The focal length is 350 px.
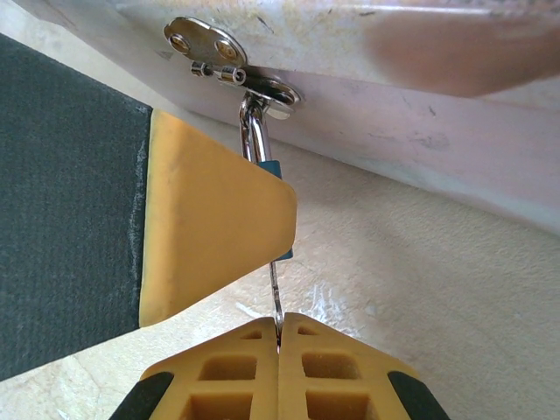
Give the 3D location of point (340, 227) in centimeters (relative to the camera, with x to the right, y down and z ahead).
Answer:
(2.4, 0.8, 13.3)

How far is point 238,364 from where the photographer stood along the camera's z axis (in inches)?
2.89

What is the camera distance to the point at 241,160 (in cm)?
6.6

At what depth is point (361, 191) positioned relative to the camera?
0.132 metres

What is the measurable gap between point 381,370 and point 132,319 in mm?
45

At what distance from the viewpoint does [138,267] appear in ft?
0.174

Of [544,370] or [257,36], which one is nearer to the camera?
[257,36]

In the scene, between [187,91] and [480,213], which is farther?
[187,91]

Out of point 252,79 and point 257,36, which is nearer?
point 257,36

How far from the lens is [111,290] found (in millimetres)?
53

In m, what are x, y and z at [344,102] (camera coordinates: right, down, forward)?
(0.015, -0.024, 0.077)

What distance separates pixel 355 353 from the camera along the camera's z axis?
71mm

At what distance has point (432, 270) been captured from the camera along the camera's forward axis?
11.3cm

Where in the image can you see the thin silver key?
[275,297]

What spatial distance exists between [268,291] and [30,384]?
0.182 metres

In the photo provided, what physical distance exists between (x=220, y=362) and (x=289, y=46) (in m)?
0.065

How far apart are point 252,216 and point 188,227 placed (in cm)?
1.6

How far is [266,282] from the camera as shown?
0.471 feet
